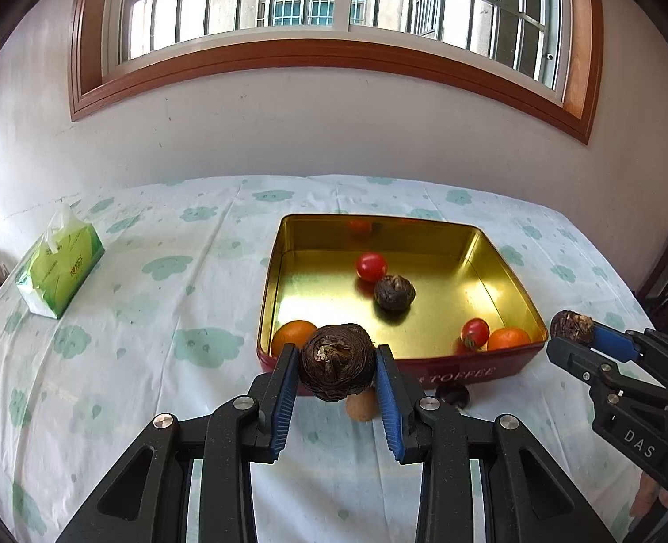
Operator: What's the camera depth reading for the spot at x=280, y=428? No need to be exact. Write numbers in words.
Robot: Seven centimetres
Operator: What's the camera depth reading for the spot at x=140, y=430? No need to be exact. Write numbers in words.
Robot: Fourteen centimetres
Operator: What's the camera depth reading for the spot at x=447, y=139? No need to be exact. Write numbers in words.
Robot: Fifty-six centimetres
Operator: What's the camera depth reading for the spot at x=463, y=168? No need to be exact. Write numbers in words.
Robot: Sixty-one centimetres
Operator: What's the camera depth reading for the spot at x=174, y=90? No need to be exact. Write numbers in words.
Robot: Forty-five centimetres
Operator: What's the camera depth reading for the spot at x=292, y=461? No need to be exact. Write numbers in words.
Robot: Fifteen centimetres
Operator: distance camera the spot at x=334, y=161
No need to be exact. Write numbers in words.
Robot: Sixty centimetres
